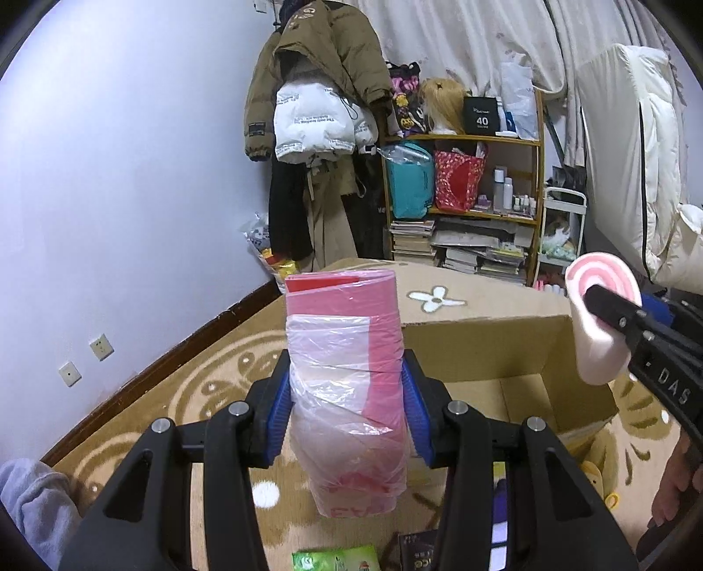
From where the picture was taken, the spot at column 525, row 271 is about 1.036 meters away.
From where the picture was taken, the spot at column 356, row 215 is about 1.252 meters away.
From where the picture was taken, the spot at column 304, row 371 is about 0.099 meters away.
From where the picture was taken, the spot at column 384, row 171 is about 1.080 meters away.
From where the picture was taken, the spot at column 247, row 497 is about 0.046 meters away.
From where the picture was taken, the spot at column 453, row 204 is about 1.044 meters away.
